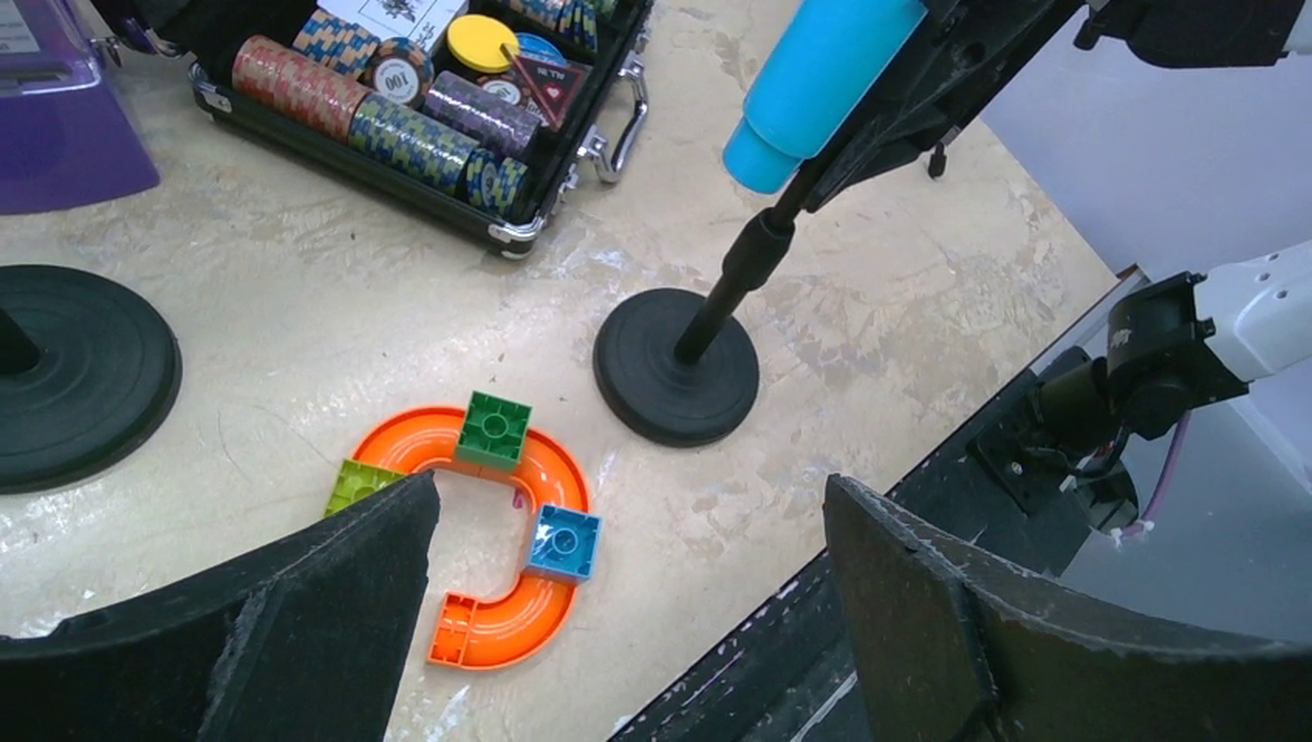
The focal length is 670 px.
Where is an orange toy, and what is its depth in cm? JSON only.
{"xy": [489, 634], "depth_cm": 31.9}
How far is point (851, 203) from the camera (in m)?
0.590
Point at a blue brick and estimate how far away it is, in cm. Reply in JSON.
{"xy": [567, 529], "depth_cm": 33.1}
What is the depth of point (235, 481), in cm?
31.7
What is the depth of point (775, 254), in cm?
31.5
